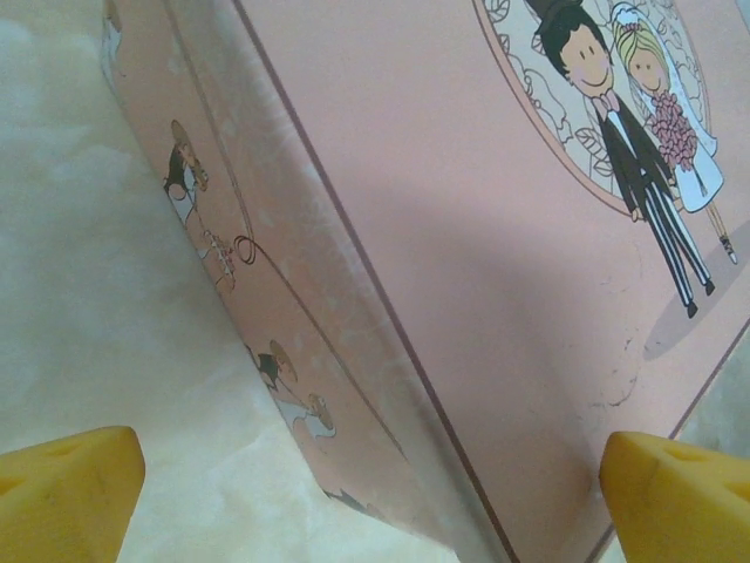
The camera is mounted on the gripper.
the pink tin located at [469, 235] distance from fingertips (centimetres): 5
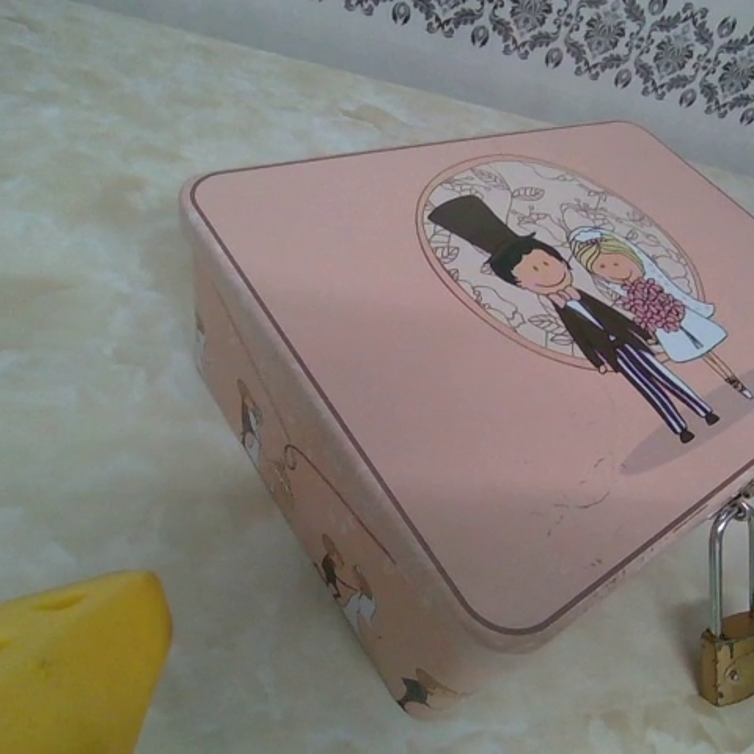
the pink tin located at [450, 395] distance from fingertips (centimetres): 9
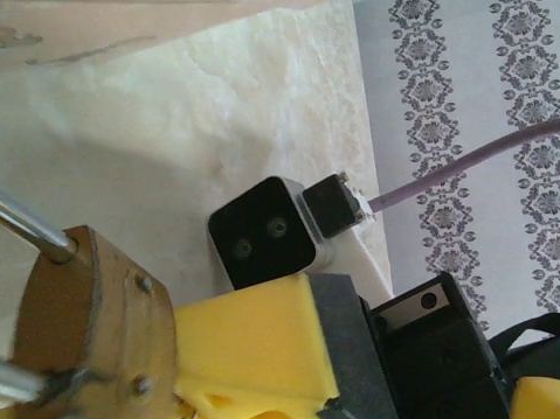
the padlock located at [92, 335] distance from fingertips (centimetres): 5
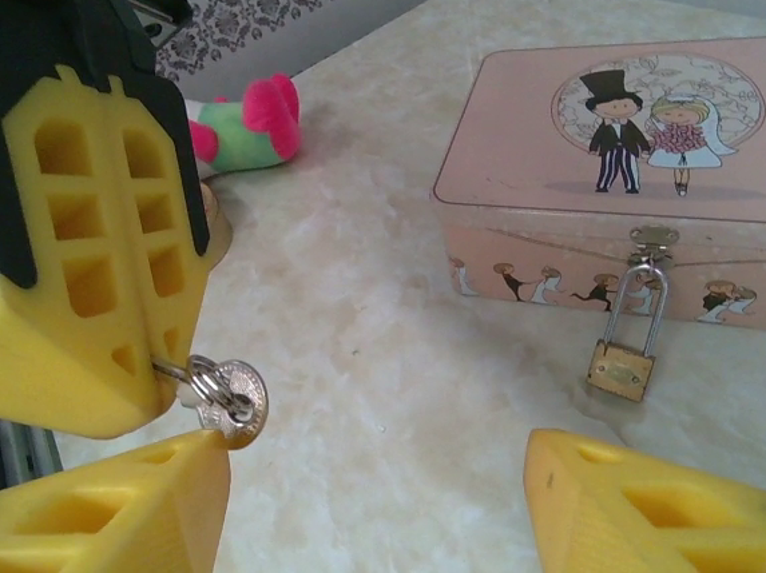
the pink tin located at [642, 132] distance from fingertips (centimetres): 28
